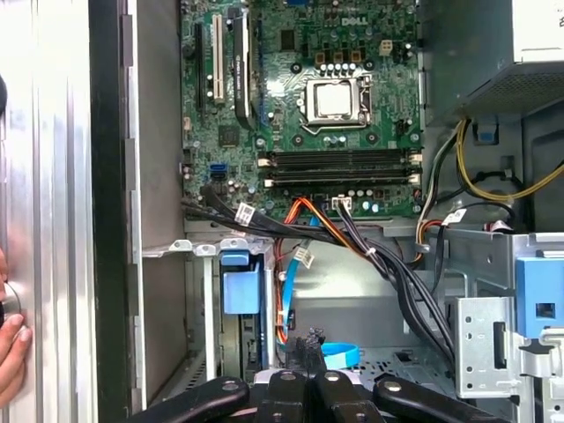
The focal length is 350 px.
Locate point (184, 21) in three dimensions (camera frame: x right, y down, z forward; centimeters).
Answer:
(-10.2, -20.4, 36.3)

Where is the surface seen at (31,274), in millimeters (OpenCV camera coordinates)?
(-283, 66, 389)

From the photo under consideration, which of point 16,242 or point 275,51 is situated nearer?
point 275,51

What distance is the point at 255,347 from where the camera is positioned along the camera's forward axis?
22.5 cm

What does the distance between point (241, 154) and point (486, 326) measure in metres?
0.258

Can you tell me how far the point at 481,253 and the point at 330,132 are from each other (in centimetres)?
18.2

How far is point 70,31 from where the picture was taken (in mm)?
387

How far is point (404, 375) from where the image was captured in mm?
317

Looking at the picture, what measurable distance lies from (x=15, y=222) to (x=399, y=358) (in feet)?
1.463

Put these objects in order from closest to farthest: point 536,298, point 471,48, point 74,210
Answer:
point 536,298, point 471,48, point 74,210

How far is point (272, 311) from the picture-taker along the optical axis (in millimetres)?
230

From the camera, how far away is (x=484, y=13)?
244mm

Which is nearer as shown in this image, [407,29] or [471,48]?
[471,48]

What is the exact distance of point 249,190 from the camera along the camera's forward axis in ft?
1.147

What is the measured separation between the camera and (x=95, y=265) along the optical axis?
8.05 inches

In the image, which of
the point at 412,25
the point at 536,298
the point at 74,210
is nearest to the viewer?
the point at 536,298

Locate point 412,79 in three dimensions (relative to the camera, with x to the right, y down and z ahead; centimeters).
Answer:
(13.3, -13.8, 35.3)

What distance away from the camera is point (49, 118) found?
38.7 cm

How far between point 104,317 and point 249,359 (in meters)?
0.092

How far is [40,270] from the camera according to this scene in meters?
0.389

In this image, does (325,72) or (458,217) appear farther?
(325,72)

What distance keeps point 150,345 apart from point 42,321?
0.687 ft

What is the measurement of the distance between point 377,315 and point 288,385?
0.287m
